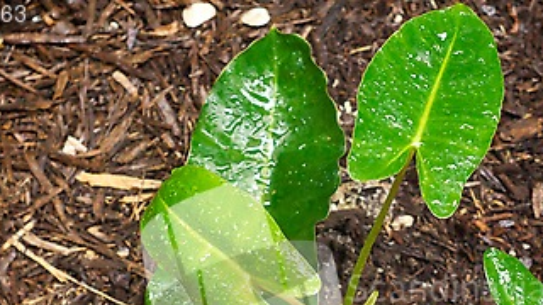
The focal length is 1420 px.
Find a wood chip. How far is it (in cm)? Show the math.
Location: (117, 182)
Edges: (77, 177), (160, 185)
Apparent size = sqrt((160 - 77)^2 + (185 - 177)^2) = 83 px
True size ≈ 6.5 cm
Depth = focal length * true size / apparent size = 1420 * 6.5 / 83 = 111.2 cm
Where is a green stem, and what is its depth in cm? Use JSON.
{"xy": [372, 239], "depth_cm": 96.7}
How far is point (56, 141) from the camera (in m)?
1.110
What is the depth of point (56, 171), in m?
1.101
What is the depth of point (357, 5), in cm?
115.2
